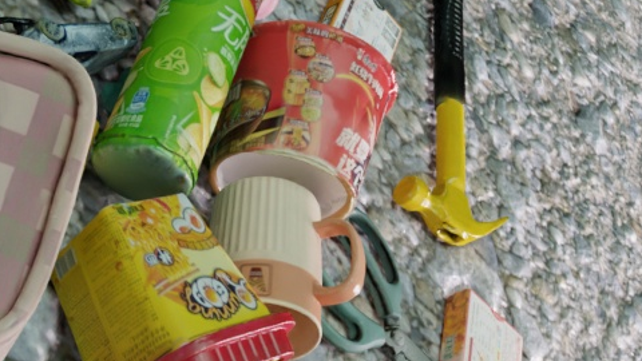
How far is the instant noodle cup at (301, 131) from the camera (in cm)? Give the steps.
Opposite edges: (281, 20), (220, 191)
Real span ≈ 13.4 cm
Apparent span = sqrt((281 - 220)^2 + (191 - 20)^2) = 182 px
Focal length ≈ 1230 px
Depth = focal length * real span / apparent span = 1230 * 13.4 / 182 = 90.6 cm
